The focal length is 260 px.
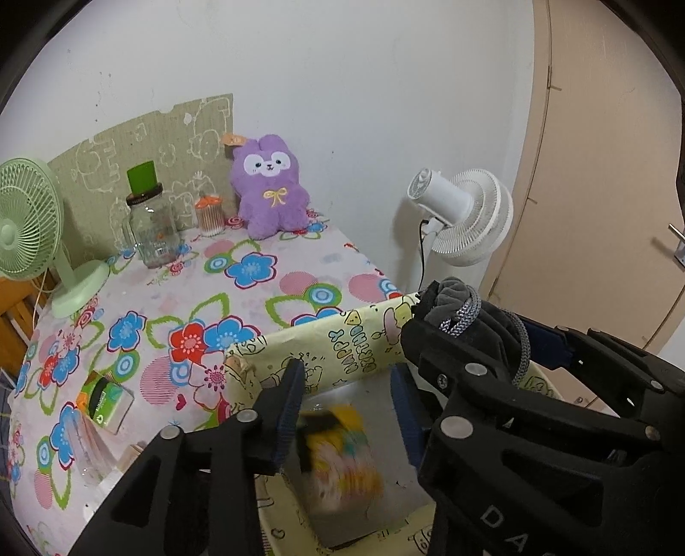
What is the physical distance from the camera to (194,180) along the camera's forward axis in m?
0.451

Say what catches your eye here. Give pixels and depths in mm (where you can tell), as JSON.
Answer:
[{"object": "yellow bow", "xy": [275, 193], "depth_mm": 433}, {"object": "green cap", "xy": [142, 178], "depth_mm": 297}, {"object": "flowered cloth", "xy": [257, 274], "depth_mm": 376}, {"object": "mint-green desk fan", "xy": [30, 223]}, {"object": "orange lid", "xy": [209, 202], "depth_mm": 409}, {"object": "green tissue packet", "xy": [107, 402]}]

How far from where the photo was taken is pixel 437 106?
0.574m

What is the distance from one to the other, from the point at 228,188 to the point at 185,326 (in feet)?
1.156

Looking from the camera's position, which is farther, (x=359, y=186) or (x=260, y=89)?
(x=359, y=186)

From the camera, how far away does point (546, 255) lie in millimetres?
823

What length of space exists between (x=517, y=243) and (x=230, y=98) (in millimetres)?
1150

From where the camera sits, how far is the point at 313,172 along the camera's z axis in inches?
22.58

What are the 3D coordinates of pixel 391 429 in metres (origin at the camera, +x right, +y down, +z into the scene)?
(0.040, 0.113, 0.207)

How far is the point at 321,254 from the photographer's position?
1.391 ft

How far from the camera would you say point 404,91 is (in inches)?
20.21

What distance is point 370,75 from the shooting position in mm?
458

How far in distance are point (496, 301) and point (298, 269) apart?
113.0 cm

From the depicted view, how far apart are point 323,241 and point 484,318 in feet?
1.257

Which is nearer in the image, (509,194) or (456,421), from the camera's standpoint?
(456,421)

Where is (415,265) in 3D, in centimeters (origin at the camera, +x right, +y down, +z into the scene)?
(25.2, -12.2, 93.0)

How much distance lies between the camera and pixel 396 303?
0.636 ft

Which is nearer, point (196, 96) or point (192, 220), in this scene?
point (196, 96)
